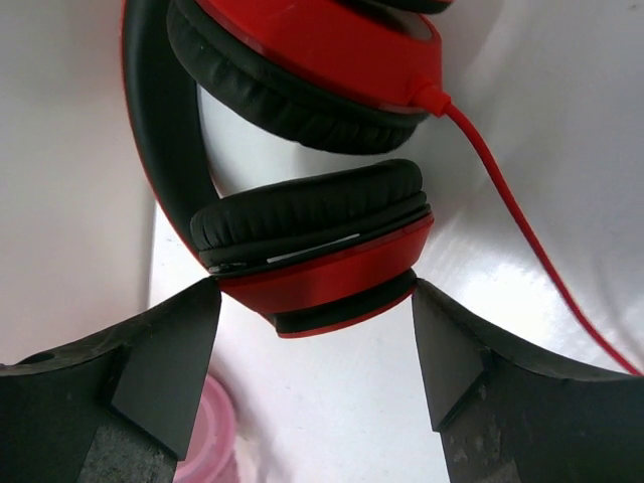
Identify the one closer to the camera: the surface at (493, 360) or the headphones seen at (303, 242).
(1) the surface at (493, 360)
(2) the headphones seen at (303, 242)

1

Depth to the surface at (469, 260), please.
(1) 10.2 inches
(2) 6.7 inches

2

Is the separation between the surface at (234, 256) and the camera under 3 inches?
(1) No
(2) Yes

1

